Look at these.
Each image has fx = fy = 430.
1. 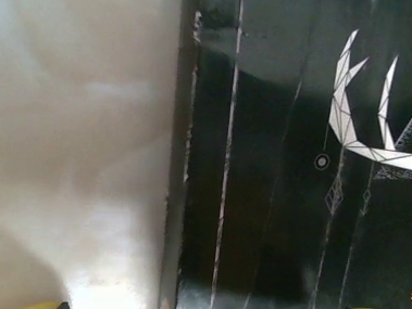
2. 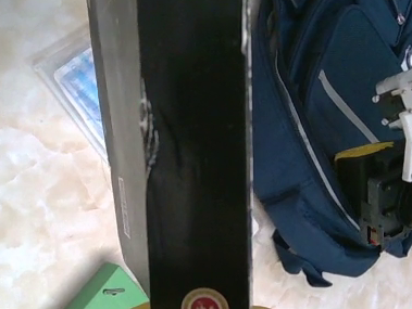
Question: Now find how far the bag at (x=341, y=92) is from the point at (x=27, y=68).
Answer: I'd say 29.4 centimeters.

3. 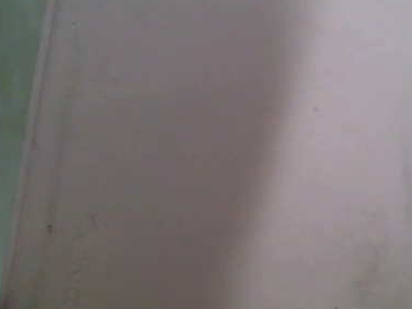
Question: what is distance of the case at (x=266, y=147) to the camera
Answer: Approximately 7.3 centimeters.

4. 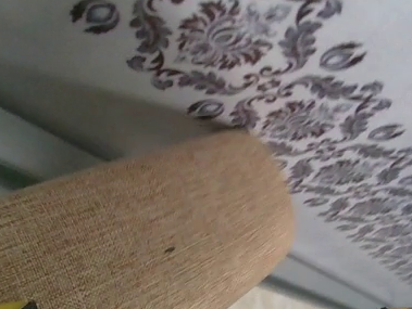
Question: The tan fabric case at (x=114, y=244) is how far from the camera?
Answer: I'd estimate 12.0 centimeters.

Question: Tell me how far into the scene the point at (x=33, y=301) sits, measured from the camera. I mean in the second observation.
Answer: Approximately 26.6 centimeters.

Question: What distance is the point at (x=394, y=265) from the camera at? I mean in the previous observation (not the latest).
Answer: Maybe 7.1 centimeters.

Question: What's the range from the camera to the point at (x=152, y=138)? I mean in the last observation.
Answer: 18.6 centimeters or so.

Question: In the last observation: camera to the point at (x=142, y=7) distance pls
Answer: I'd say 12.4 centimeters.

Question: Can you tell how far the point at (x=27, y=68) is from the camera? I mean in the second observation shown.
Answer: It's roughly 27.9 centimeters from the lens.

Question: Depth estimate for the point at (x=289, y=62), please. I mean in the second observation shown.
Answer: The point at (x=289, y=62) sits about 39.7 centimeters away.

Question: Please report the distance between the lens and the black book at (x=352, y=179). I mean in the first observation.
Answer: It's about 9.8 centimeters away.

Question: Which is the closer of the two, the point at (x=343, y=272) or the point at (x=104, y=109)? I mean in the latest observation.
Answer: Going with the point at (x=104, y=109).

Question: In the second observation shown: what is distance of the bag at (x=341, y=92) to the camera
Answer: Around 43.1 centimeters.

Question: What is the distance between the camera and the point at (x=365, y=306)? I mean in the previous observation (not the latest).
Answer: About 7.2 centimeters.

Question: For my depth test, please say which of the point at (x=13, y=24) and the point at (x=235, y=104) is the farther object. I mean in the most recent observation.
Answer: The point at (x=235, y=104) is the more distant one.

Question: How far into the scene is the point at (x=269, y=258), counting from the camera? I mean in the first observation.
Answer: 9.6 centimeters or so.

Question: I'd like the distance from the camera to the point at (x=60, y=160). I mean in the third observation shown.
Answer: The camera is 8.2 centimeters from the point at (x=60, y=160).

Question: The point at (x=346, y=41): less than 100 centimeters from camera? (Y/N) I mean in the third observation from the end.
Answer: Y

